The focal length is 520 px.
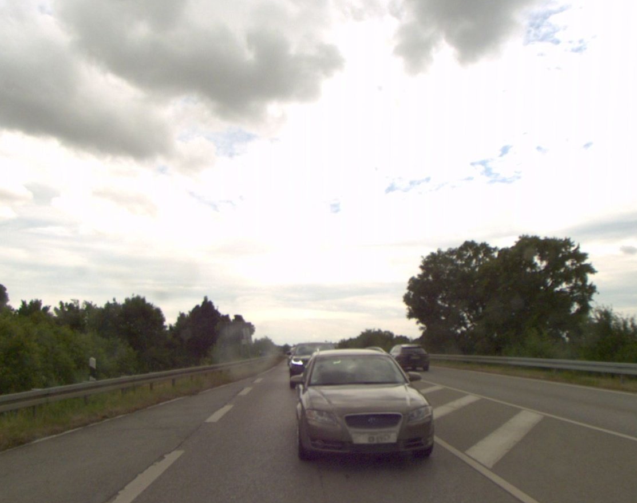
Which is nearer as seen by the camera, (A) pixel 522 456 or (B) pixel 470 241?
(A) pixel 522 456

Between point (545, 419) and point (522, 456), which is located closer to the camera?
point (522, 456)

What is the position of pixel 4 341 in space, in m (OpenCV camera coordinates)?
(-14.26, 4.07, 22.67)

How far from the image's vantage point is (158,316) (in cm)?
5928

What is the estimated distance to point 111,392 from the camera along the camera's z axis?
42.1 ft

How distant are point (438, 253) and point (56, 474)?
42.2 metres

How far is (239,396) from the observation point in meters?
16.3

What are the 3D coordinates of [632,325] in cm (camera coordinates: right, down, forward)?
(1147, 278, 1943)

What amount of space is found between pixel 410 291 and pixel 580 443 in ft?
128

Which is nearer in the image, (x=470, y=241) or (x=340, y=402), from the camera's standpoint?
(x=340, y=402)

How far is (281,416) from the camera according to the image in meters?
11.5

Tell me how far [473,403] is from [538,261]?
91.1ft

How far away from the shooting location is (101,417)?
11172 millimetres

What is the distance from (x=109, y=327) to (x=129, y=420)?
161ft

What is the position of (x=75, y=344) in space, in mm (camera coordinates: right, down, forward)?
(-15006, 5658, 30920)

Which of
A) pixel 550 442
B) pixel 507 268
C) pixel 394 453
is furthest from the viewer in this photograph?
pixel 507 268

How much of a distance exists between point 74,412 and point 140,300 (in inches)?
1991

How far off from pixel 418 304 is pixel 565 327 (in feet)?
43.6

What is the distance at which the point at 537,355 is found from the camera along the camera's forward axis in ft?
83.2

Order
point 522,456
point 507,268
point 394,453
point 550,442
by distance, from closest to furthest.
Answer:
point 394,453, point 522,456, point 550,442, point 507,268

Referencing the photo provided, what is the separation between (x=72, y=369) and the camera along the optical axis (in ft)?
92.0

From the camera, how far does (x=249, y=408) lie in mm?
12949

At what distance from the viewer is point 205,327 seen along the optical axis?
55.0m
